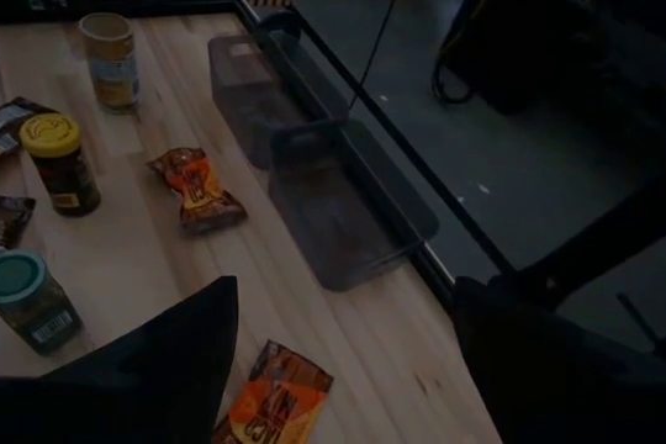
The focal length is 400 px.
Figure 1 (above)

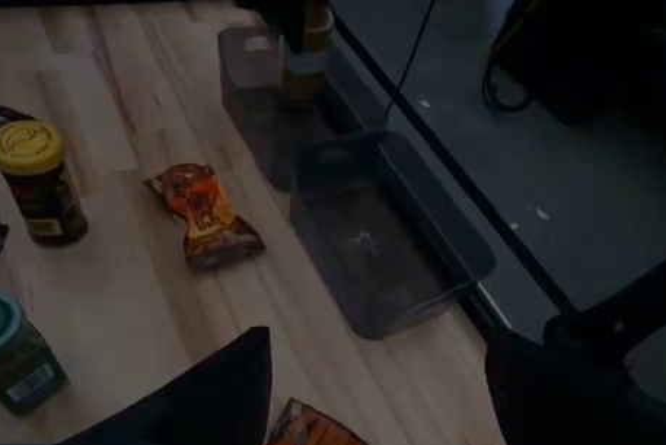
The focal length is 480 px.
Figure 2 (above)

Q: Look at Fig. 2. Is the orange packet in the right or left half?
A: Left.
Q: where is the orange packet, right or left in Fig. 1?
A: Left.
